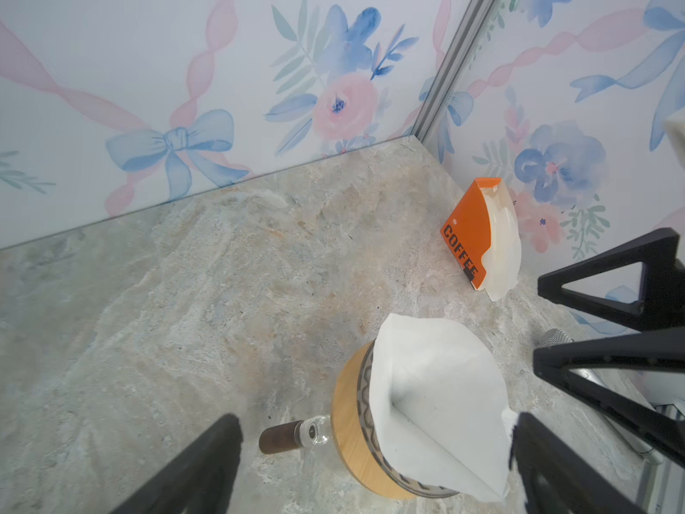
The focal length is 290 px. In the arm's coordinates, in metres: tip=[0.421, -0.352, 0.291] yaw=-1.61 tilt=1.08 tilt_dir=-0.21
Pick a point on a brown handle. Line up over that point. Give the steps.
Brown handle: pixel (280, 440)
Going straight down, the gripper lands at: (298, 459)
Error right in the image: about -0.023 m
Error up in the image: about 0.011 m
Image right, in the arm's axes = (cos(yaw), sin(yaw)) = (cos(-1.61), sin(-1.61)) = (-0.039, -0.999)
Image up, in the arm's axes = (-sin(yaw), cos(yaw)) = (0.999, -0.039)
Move = error right * image right + error up * image up = -0.023 * (-0.039, -0.999) + 0.011 * (0.999, -0.039) = (0.012, 0.023) m
New position = tip + move = (0.421, -0.352) + (0.012, 0.023) = (0.433, -0.329) m
Distance to move = sqrt(0.012^2 + 0.023^2) = 0.026 m
Lined up already (within 0.02 m)? 0.026 >= 0.02, so no
